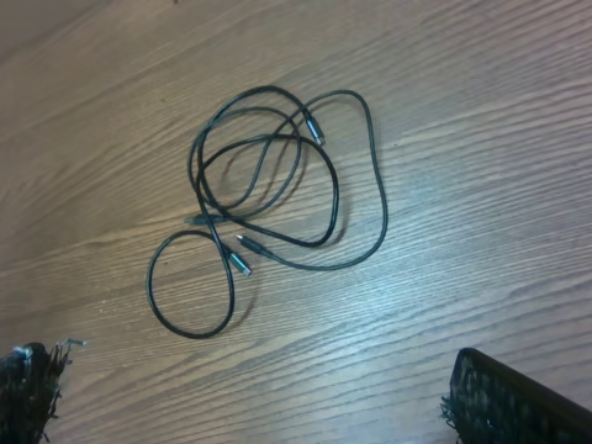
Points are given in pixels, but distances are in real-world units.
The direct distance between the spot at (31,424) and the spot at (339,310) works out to 32.1 cm.
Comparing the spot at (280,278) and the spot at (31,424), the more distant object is the spot at (280,278).
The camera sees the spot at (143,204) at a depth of 47.8 cm.
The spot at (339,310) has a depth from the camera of 38.4 cm.
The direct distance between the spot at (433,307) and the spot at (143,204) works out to 34.3 cm.
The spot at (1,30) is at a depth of 58.8 cm.
